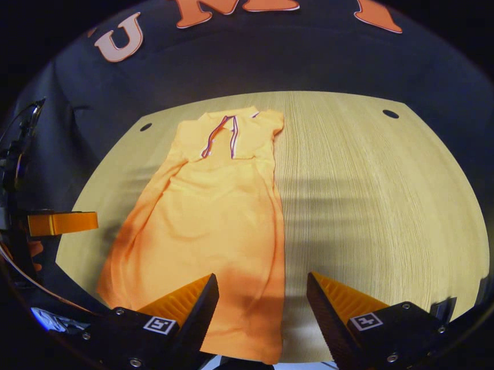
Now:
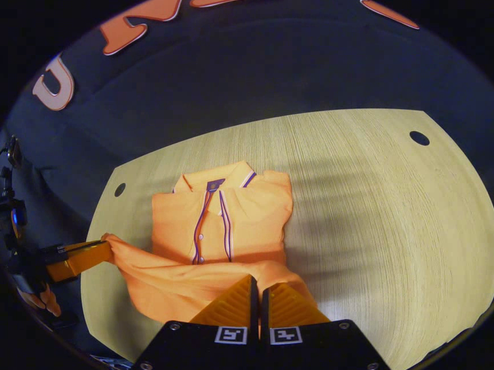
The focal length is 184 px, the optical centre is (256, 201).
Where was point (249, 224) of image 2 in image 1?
[249, 134]
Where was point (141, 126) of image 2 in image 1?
[179, 84]
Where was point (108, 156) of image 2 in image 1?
[139, 105]
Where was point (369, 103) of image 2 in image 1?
[354, 90]
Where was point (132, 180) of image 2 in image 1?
[157, 123]
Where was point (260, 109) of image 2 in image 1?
[271, 84]
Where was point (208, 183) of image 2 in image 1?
[224, 119]
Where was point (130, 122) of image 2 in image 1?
[171, 79]
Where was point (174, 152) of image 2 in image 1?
[199, 106]
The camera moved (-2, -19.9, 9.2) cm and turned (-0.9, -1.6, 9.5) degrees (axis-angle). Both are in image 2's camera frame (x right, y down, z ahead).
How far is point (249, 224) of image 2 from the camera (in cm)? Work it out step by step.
In image 1: (249, 134)
Lens distortion: too large to triangulate
Depth by eye ≈ 26.8 cm
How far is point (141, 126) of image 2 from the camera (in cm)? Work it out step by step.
In image 1: (179, 84)
Lens distortion: too large to triangulate
Depth by eye ≈ 39.8 cm
